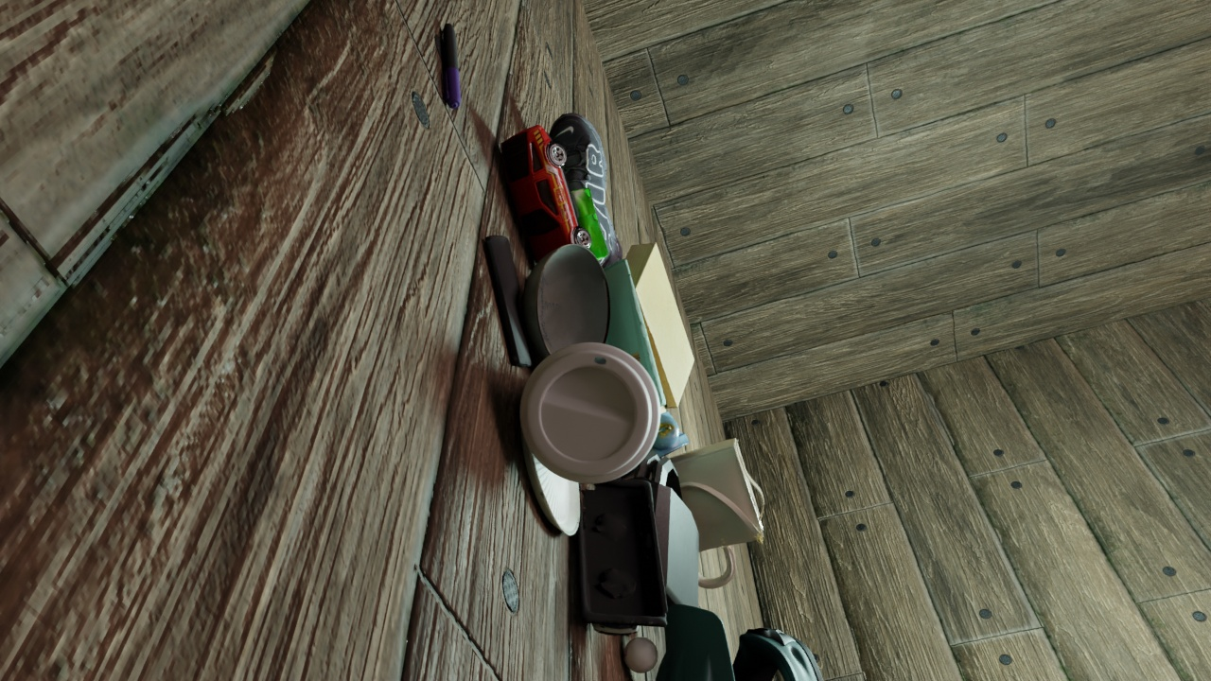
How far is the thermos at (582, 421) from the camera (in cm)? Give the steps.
Edges: (590, 342), (590, 483)
Real size across the line of sight ≈ 14.6 cm
Size in the image = 483 − 342 = 141 px
Focal length ≈ 870 px
Distance from the camera = focal length × real size / size in the image = 870 × 14.6 / 141 = 90.1 cm
